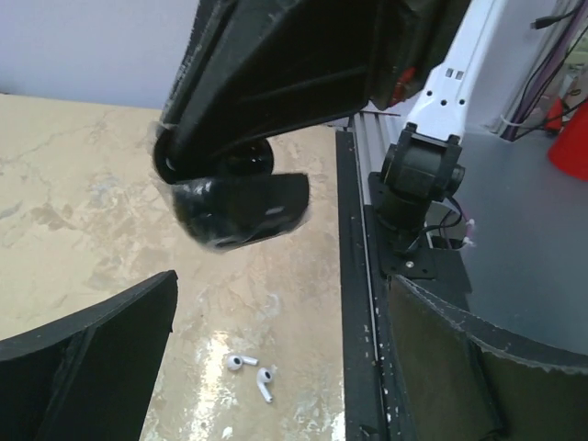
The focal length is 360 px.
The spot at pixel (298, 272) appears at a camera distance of 44.6 cm.
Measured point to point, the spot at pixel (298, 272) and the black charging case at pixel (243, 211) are 33.0 cm apart.
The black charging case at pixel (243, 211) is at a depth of 12.2 cm.
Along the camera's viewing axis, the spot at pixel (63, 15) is 60.1 cm out.
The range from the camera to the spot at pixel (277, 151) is 61.1 cm.
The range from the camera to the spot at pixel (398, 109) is 70.3 cm.
